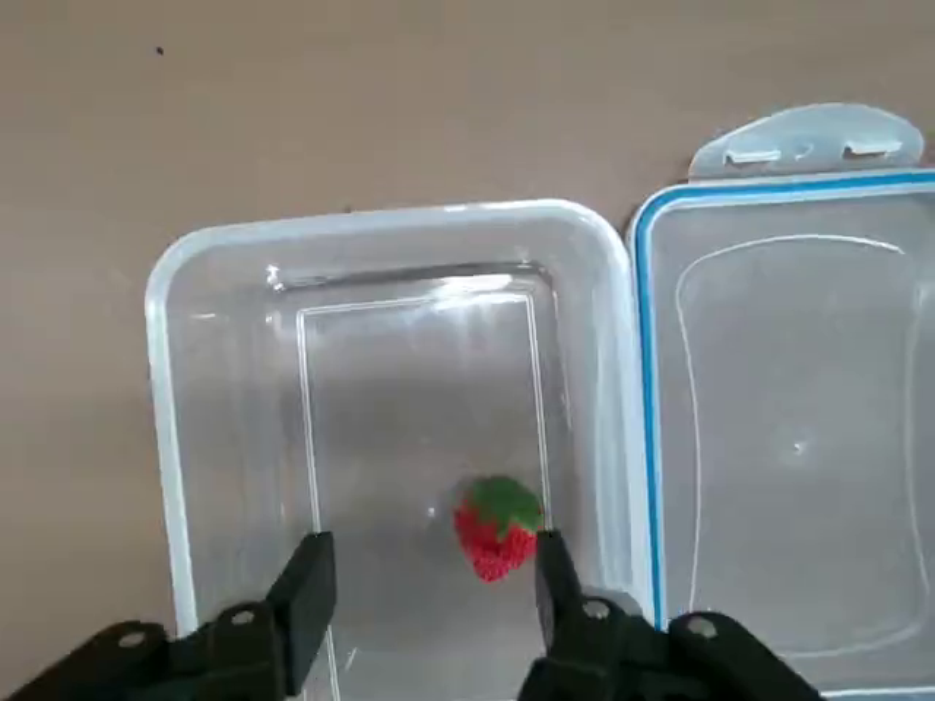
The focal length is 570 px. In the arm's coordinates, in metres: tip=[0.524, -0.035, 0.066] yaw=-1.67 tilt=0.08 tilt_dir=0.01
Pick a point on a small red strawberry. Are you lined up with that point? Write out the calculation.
Small red strawberry: pixel (495, 536)
Going straight down, the gripper lands at: (449, 490)
Gap right in the picture: about 0.017 m
Gap up in the picture: about -0.011 m
Picture right, in the arm's axes = (cos(yaw), sin(yaw)) = (cos(-1.67), sin(-1.67)) = (-0.099, -0.995)
Picture up, in the arm's axes = (-sin(yaw), cos(yaw)) = (0.995, -0.099)
Move = gap right * picture right + gap up * picture up = 0.017 * (-0.099, -0.995) + (-0.011) * (0.995, -0.099) = (-0.013, -0.016) m
Target = tip + move = (0.524, -0.035) + (-0.013, -0.016) = (0.511, -0.051) m
Distance to move = sqrt((-0.013)^2 + (-0.016)^2) = 0.021 m
Lined up (within 0.02 m)? 0.021 >= 0.02, so no
